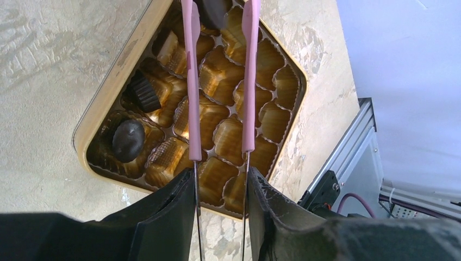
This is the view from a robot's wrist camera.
> For the box at column 108, row 92, what's the left/right correction for the gripper?
[A] left by 3.0 in
[B] right by 3.0 in
A
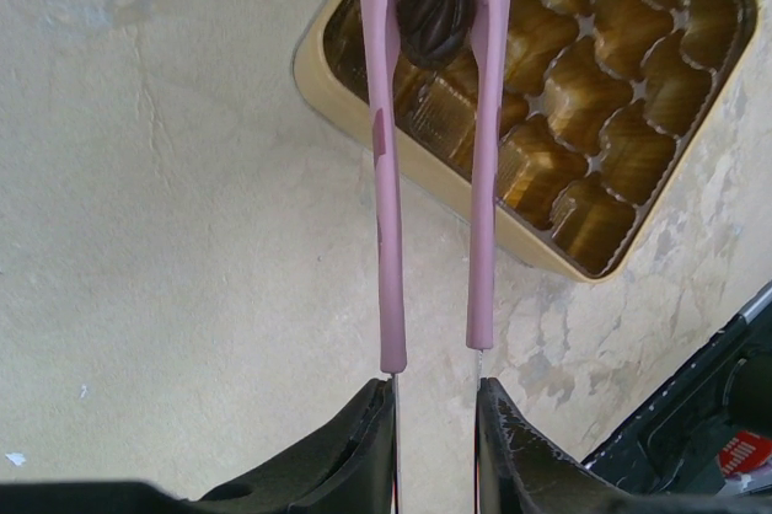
> For the gold gridded plastic box at column 643, row 148, what's the left/right correction for the gripper?
[A] right by 4.1 in
[B] left by 4.1 in
A
